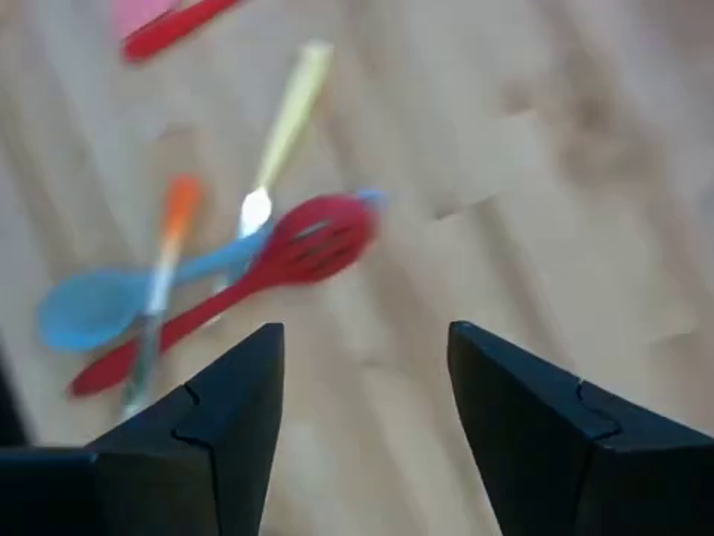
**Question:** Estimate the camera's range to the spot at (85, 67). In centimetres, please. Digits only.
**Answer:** 37.2

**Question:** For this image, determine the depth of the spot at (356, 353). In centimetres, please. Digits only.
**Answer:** 34.4

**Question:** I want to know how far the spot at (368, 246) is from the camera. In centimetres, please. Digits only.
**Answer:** 34.1

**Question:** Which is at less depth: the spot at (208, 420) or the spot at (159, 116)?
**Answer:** spot at (208, 420)

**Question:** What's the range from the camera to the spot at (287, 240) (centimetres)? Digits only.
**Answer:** 32.5

